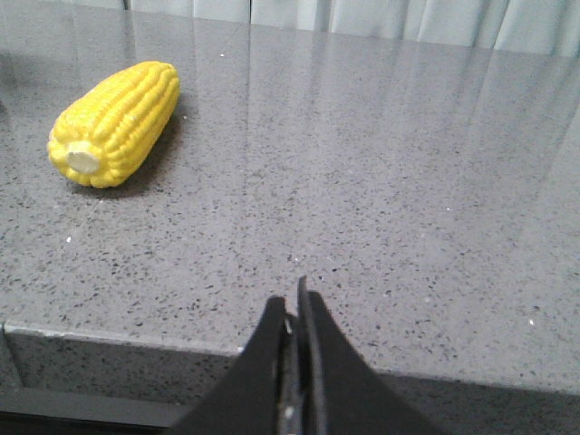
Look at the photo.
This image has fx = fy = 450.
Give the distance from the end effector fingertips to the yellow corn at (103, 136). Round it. 0.18 m
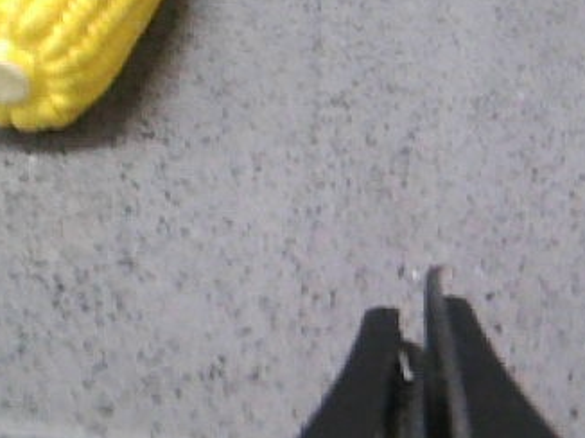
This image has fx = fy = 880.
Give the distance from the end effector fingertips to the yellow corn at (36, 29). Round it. 0.18 m
